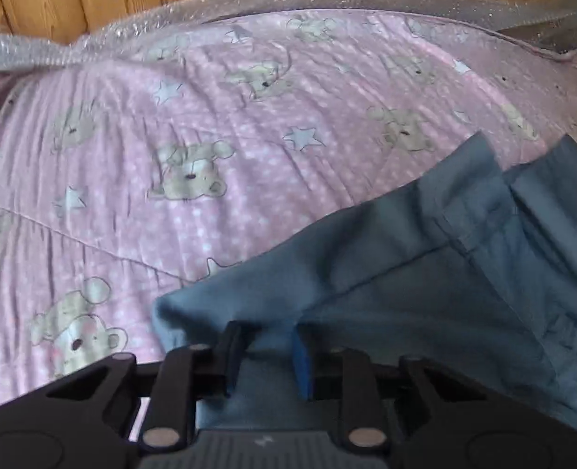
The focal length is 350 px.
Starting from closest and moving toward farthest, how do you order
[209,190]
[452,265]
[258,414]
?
[258,414] < [452,265] < [209,190]

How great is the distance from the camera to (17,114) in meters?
0.24

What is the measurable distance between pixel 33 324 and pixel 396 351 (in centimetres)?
19.4

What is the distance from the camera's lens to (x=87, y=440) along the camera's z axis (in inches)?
1.93

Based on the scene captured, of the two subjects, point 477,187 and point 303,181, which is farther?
point 303,181

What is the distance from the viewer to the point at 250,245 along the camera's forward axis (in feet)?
0.62

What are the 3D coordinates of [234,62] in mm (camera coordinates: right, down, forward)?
(-48, -163, 291)

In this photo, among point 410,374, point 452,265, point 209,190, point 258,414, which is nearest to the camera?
point 410,374

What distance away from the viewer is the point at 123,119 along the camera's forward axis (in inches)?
9.49

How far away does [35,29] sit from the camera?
249 mm

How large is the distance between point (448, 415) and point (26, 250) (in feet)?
0.77

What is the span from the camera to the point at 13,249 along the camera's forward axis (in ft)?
0.56

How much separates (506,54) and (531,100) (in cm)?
12.6

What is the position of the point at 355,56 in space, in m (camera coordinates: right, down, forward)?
(0.071, -0.185, 0.318)

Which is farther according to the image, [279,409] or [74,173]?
[74,173]

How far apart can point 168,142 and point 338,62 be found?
7.41 inches

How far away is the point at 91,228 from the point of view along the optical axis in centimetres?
18.7

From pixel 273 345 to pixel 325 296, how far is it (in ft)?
0.10

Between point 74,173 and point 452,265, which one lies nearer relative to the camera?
point 452,265

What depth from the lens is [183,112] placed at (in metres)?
0.25

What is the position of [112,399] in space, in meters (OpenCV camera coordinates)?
(-0.040, 0.038, 0.064)

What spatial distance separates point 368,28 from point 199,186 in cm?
30.6

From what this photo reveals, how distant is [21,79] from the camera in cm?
25.8
